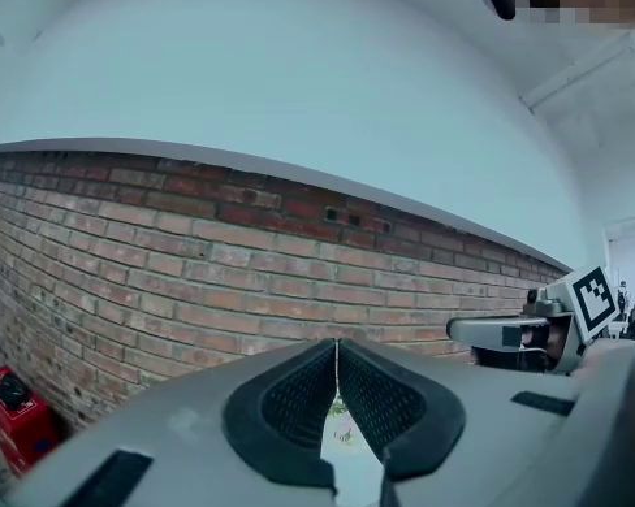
<question>What is the depth value of pixel (288, 368)?
1. 34 millimeters
2. 70 millimeters
3. 147 millimeters</question>
<answer>2</answer>
<question>depth of pixel (310, 313)
1. 938 millimeters
2. 547 millimeters</question>
<answer>2</answer>
<question>is pixel (178, 116) more distant from the lens than pixel (428, 271)
1. Yes
2. No</question>
<answer>2</answer>
<question>Which one is deeper in the image, pixel (355, 183) or pixel (428, 286)?
1. pixel (355, 183)
2. pixel (428, 286)</question>
<answer>2</answer>
